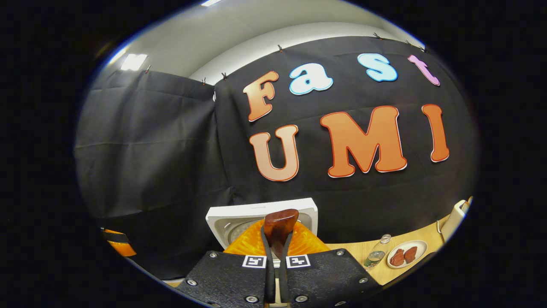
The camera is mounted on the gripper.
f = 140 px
**depth of pixel (301, 181)
I need it in cm. Roughly is fine.**
Roughly 65 centimeters from the viewpoint.

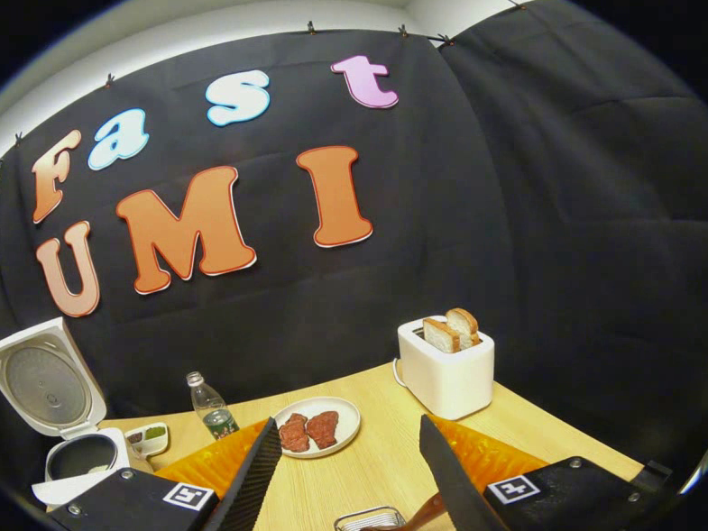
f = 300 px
**depth of pixel (295, 394)
I need it in cm. Roughly is fine.**
Roughly 66 centimeters from the viewpoint.

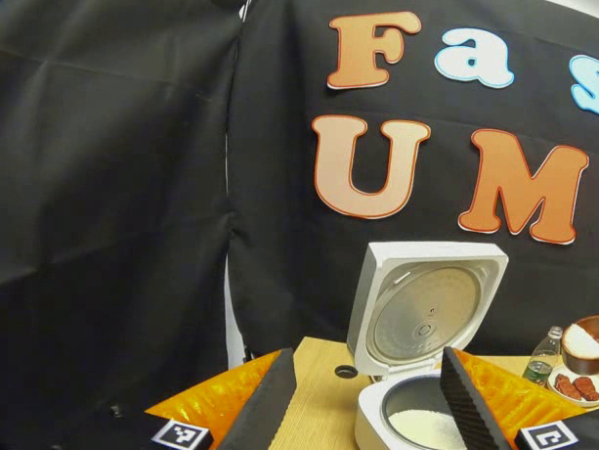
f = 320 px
**depth of pixel (510, 261)
I need it in cm. Roughly is fine.**
Roughly 70 centimeters from the viewpoint.

